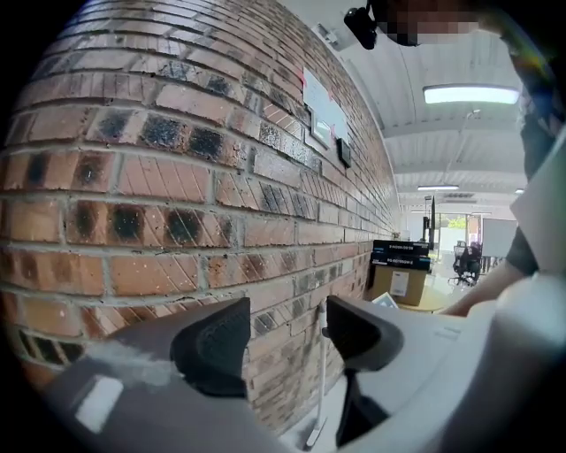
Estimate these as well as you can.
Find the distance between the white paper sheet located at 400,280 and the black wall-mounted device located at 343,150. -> They're about 79.0 centimetres apart.
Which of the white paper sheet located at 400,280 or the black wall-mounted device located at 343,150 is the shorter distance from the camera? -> Looks like the black wall-mounted device.
